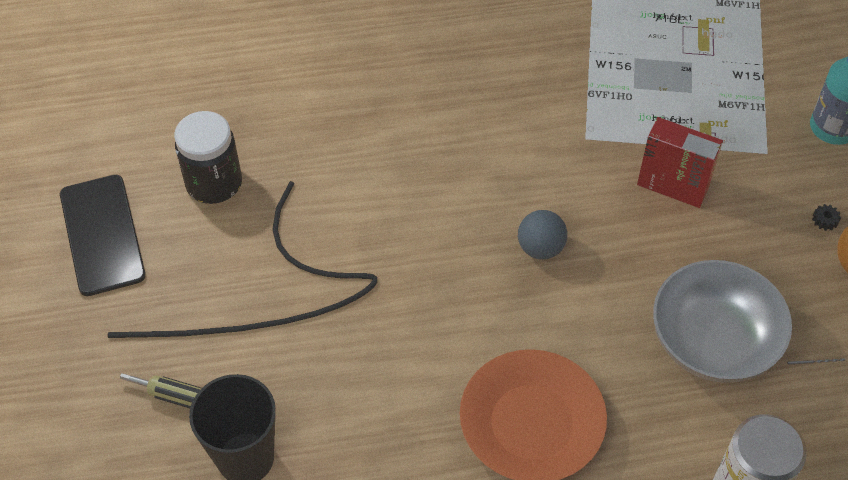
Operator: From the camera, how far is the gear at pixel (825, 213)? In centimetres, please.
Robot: 144
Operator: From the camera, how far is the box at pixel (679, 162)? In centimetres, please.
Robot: 141
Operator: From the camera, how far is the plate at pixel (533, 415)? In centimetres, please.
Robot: 131
